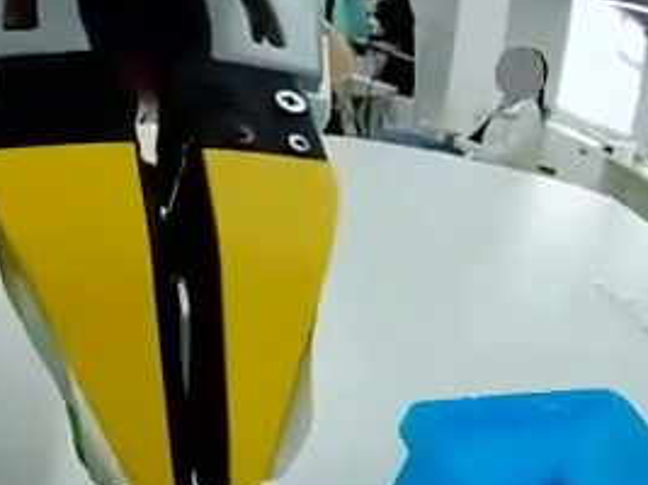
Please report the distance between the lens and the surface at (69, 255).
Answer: The surface at (69, 255) is at a depth of 0.063 m.
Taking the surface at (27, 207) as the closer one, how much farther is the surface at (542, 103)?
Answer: The extra depth of the surface at (542, 103) over the surface at (27, 207) is 2.124 m.
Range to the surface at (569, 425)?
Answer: Judging by eye, the surface at (569, 425) is 0.191 m from the camera.
